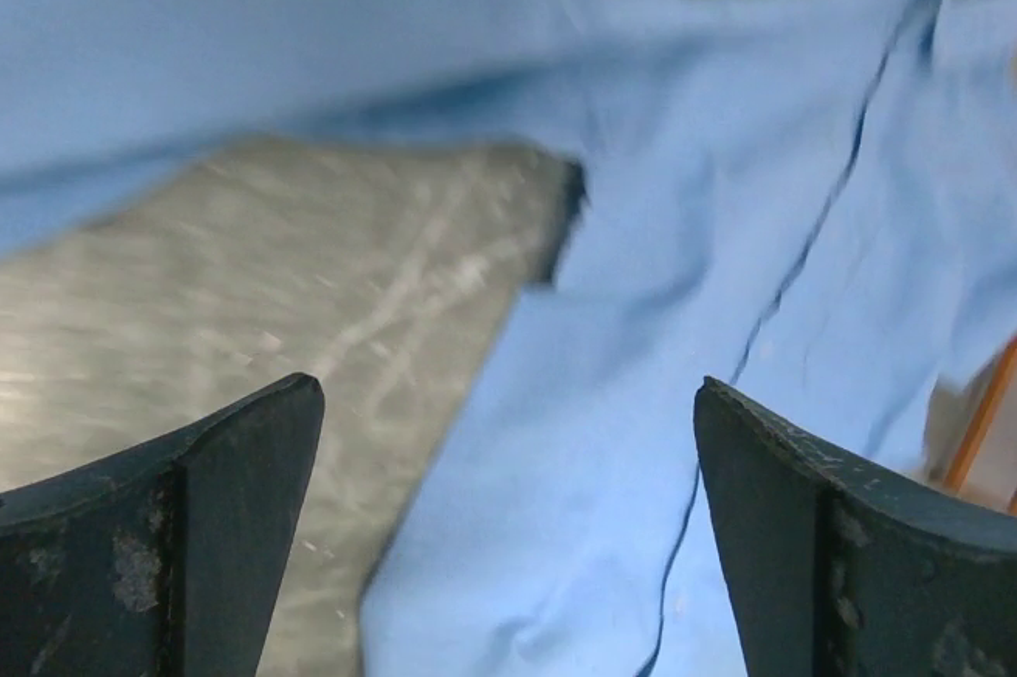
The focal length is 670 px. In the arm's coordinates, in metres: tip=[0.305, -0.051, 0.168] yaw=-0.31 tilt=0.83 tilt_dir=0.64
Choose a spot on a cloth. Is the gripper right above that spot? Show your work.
Cloth: pixel (827, 234)
Going straight down, the gripper lands at: (314, 273)
Error right in the picture ≈ 0.319 m
Error up in the picture ≈ -0.001 m
Picture right, in the arm's axes = (cos(yaw), sin(yaw)) = (cos(-0.31), sin(-0.31)) = (0.952, -0.305)
Picture up, in the arm's axes = (-sin(yaw), cos(yaw)) = (0.305, 0.952)
Move = error right × picture right + error up × picture up = 0.319 × (0.952, -0.305) + (-0.001) × (0.305, 0.952) = (0.303, -0.098) m
Goal = tip + move = (0.305, -0.051) + (0.303, -0.098) = (0.608, -0.149) m
Length of the move = √(0.303² + (-0.098)²) = 0.318 m
Lined up (within 0.02 m)? 0.318 ≥ 0.02, so no
